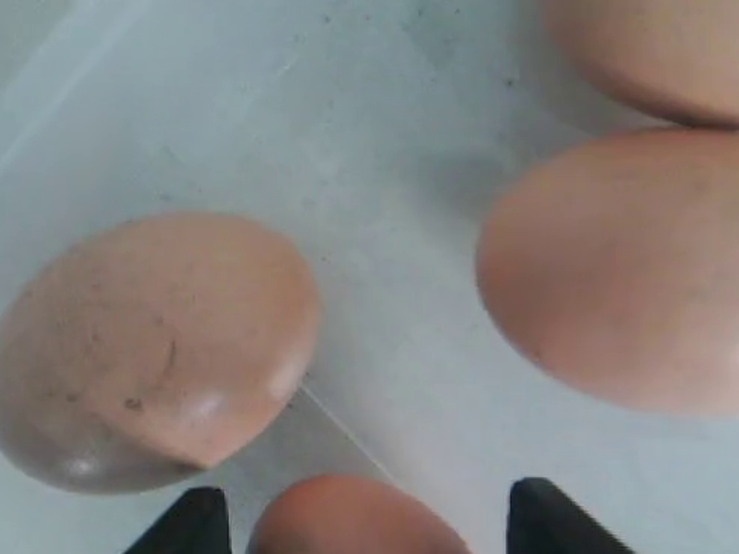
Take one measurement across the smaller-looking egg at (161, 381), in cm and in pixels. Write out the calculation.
Actual size ≈ 4.1 cm
Edge pixels: (103, 234), (197, 469)
Apparent size = √((197 − 103)² + (469 − 234)²) = 253 px
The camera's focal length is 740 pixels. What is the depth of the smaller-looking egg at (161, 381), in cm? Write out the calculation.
Distance = focal length × actual size / apparent size = 740 × 4.1 / 253 = 12.0 cm
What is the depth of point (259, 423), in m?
0.118
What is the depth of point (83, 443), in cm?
11.2
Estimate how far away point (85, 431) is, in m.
0.111
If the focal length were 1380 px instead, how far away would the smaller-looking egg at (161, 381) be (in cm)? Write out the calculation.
Distance = focal length × actual size / apparent size = 1380 × 4.1 / 253 = 22.4 cm
